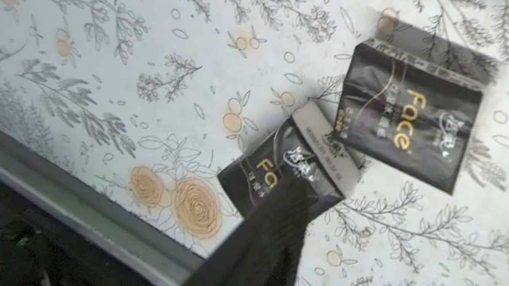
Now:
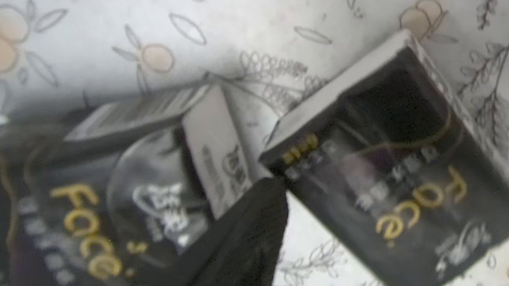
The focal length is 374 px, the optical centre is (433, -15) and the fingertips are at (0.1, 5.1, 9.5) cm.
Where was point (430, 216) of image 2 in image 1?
[417, 124]
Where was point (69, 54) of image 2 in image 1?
[256, 112]
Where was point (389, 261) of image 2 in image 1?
[417, 164]
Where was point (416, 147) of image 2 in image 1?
[387, 89]
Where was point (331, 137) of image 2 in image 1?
[346, 105]
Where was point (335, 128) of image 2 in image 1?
[346, 99]
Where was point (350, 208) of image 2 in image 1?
[376, 139]
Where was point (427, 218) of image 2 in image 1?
[416, 126]
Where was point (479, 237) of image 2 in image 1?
[455, 125]
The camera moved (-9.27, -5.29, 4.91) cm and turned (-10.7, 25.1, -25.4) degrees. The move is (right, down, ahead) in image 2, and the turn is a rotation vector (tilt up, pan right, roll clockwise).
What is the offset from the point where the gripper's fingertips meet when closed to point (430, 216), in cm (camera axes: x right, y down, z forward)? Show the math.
Same point in image 1: (417, 124)
Lens distortion: small
Without the rotation = (417, 124) rotated by (10.7, -25.1, 25.4) degrees = (196, 4)
Disparity in x = 196 - 430 = -234 px
Pixels from centre = 196 - 433 = -237 px
Depth = (focal length · move right - pixels from centre · move ahead) / disparity = (374 · (-9.27) - (-237) · 4.91) / (-234) = (-3466.98 - (-1163.67)) / (-234) = -2303.31 / (-234) = 9.8 cm
Right of the camera ≈ -0.1 cm
Down from the camera ≈ 5.7 cm
Offset = (right, down, depth) - fingertips = (-0.1, 5.7, 9.8) - (0.1, 5.1, 9.5) = (-0.2, 0.6, 0.3) cm
Between the fingers? yes
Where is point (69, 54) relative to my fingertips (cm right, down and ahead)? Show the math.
Same point in image 1: (256, 112)
Lens distortion: small
Without the rotation = (256, 112) rotated by (10.7, -25.1, 25.4) degrees = (-47, -91)
Disparity in y = -91 - 54 = -145 px
Pixels from centre = -91 - (-15) = -76 px
Depth = (focal length · move down - pixels from centre · move ahead) / disparity = (374 · (-5.29) - (-76) · 4.91) / (-145) = (-1978.46 - (-373.16)) / (-145) = -1605.3 / (-145) = 11.1 cm
Right of the camera = (x - centre x) · depth / focal length = (69 - 433) · 11.1 / 374 = -10.8 cm
Down from the camera = (y - centre y) · depth / focal length = (54 - (-15)) · 11.1 / 374 = 2.0 cm
Offset = (right, down, depth) - fingertips = (-10.8, 2.0, 11.1) - (0.1, 5.1, 9.5) = (-10.9, -3.1, 1.6) cm
Between the fingers? no
